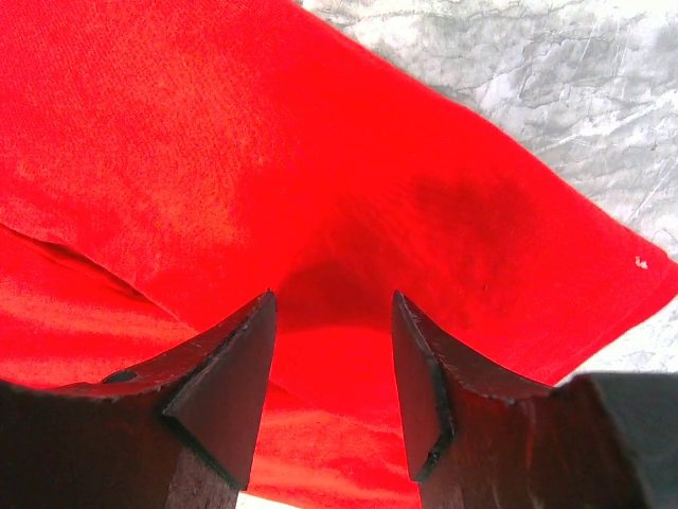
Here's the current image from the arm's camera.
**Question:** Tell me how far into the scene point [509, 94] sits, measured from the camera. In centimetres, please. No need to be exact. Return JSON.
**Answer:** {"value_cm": 14}

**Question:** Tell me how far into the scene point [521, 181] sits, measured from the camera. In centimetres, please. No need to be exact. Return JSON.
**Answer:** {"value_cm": 15}

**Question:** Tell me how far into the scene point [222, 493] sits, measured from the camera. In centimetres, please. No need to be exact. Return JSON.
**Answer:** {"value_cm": 9}

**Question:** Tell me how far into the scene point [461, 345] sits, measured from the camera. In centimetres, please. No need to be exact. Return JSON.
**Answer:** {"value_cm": 10}

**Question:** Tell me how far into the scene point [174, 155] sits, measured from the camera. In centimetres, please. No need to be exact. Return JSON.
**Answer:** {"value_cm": 14}

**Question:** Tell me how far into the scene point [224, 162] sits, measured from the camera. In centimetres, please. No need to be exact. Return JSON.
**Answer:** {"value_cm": 14}

